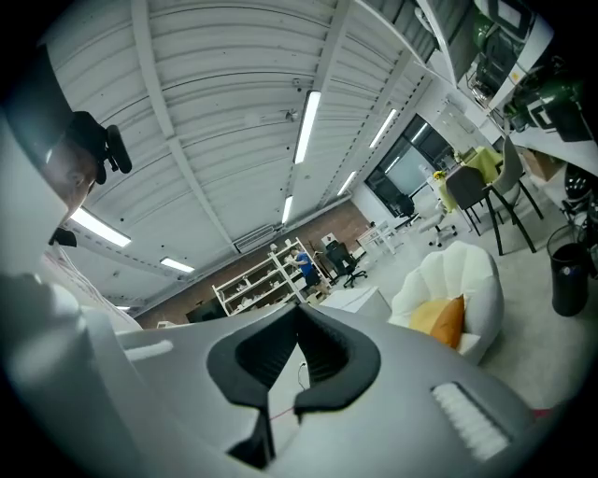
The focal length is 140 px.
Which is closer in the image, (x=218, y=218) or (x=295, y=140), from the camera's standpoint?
(x=295, y=140)

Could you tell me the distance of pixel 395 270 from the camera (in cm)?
225.9

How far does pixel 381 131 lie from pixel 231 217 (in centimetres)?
427.3

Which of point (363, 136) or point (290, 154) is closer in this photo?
point (290, 154)

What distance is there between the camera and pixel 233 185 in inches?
93.51

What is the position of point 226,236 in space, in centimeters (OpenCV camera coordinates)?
(-181.6, 6.0, 330.2)

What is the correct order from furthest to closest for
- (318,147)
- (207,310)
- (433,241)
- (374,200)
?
1. (374,200)
2. (207,310)
3. (318,147)
4. (433,241)

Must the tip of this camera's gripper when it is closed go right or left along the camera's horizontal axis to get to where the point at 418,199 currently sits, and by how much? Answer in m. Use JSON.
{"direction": "right", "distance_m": 2.072}

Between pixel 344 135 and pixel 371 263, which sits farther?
pixel 371 263

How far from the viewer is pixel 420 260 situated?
1854mm

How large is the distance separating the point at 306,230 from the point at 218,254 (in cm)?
313.3

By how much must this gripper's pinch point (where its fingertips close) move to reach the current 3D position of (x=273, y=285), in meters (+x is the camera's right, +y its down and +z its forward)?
(-0.790, 1.472, 3.977)

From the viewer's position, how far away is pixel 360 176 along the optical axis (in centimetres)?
537.6

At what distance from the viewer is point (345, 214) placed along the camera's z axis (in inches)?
227.67

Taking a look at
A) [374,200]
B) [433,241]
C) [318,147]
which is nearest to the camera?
[433,241]

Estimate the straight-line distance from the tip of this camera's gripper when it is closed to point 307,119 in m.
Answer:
2.197

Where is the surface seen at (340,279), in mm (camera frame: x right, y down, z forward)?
(1314, 1472, 4409)

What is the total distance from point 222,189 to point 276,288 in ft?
9.831

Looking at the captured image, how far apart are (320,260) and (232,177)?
12.103ft

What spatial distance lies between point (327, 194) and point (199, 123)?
15.073 ft

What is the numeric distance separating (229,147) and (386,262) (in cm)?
372.3

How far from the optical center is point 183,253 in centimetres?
293.3

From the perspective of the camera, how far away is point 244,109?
137.4cm

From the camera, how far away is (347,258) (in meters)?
3.140

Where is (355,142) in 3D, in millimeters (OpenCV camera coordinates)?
(1520, -2521, 3369)

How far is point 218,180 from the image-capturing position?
81.87 inches

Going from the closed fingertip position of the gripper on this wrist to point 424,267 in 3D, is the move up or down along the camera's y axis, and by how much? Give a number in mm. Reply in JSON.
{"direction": "down", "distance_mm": 204}
